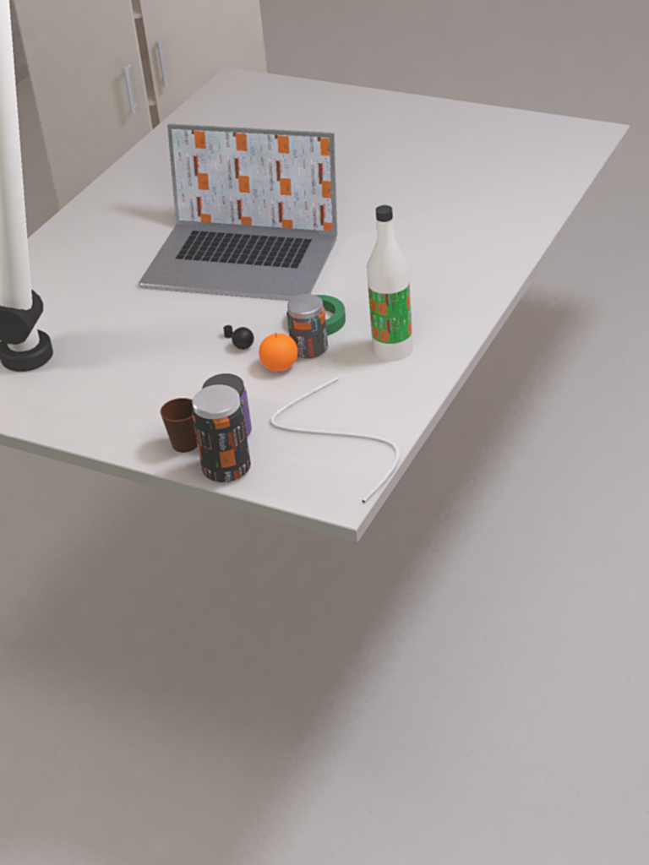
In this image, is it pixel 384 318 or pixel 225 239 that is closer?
pixel 384 318

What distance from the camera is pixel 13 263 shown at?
2731 millimetres

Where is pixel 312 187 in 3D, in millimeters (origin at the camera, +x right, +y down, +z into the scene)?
(-25, -502, 3102)

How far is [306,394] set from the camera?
272.6 centimetres

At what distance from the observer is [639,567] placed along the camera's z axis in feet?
10.915

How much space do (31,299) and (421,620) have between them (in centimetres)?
108.8

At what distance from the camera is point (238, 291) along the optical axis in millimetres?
3002

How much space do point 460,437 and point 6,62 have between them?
64.38 inches

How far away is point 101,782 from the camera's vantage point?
2.979 metres

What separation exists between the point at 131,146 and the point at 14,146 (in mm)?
1524

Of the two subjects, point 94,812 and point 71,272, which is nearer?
point 94,812

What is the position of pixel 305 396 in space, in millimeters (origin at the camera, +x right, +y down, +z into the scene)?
(-34, -65, 2725)

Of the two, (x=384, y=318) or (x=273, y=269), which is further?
(x=273, y=269)

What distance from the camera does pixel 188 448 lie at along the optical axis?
103.45 inches

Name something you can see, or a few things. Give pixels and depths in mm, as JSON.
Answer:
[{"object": "bottle", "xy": [389, 293], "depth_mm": 2702}]

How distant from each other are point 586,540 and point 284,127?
1189 mm

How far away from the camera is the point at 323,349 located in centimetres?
281.8

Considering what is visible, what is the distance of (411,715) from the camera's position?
3.050 meters
